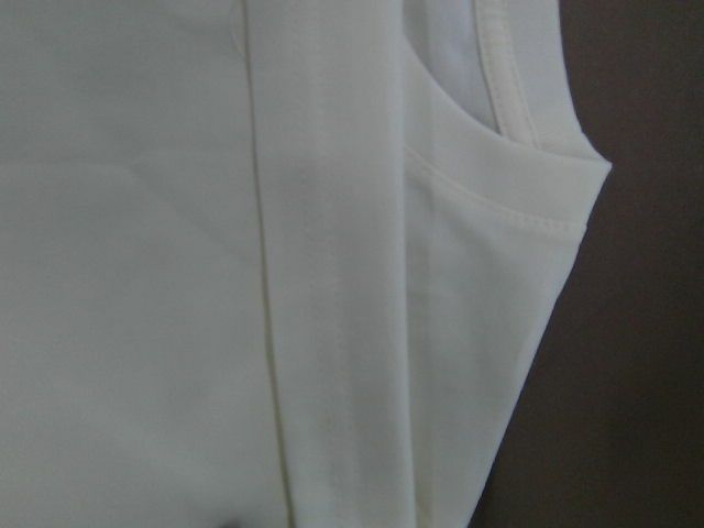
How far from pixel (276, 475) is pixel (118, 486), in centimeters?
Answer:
Roughly 4.4 centimeters in a straight line.
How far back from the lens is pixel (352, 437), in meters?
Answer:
Estimated at 0.154 meters.
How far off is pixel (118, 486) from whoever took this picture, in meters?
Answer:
About 0.143 meters from the camera.
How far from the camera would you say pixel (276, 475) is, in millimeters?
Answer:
The depth is 151 millimeters.
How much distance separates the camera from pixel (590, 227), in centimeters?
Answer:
Close to 16.8 centimeters.
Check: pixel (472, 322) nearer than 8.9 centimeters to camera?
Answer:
no
